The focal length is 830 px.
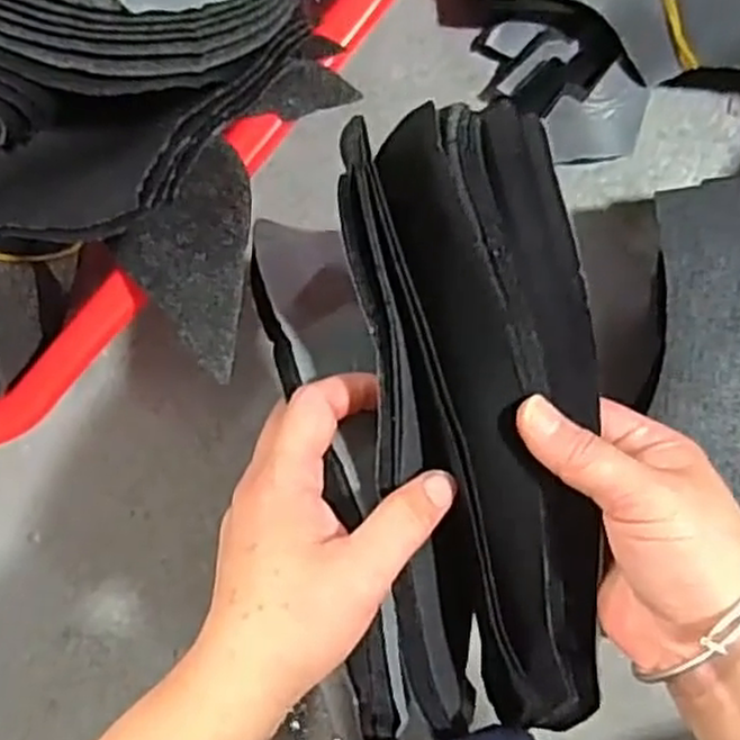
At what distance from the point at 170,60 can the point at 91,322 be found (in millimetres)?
133

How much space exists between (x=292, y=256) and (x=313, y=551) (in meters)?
0.154

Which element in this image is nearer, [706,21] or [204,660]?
[204,660]

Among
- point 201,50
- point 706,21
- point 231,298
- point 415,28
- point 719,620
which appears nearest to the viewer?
point 719,620

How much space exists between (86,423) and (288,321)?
0.225 m

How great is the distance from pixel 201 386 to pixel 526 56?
0.288 m

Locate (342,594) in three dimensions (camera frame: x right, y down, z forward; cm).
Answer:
(-0.9, 7.7, 28.4)

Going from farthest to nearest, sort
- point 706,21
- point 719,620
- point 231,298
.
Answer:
1. point 706,21
2. point 231,298
3. point 719,620

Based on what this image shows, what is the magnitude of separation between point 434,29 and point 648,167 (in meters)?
0.163

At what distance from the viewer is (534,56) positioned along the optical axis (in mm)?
508

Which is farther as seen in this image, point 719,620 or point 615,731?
point 615,731

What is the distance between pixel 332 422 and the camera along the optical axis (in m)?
0.323

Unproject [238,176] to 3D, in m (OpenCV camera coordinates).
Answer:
(-0.057, -0.085, 0.361)

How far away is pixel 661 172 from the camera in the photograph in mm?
539

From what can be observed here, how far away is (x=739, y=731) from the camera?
0.930 feet

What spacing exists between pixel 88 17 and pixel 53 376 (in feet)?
0.551

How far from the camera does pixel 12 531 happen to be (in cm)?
51.8

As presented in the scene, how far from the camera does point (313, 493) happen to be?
31.2 cm

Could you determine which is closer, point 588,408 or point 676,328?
point 588,408

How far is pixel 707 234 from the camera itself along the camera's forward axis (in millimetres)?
473

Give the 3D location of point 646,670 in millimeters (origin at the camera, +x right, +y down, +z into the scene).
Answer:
(101, 110, 304)

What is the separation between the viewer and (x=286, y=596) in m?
0.284

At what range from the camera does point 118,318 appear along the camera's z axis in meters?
0.390
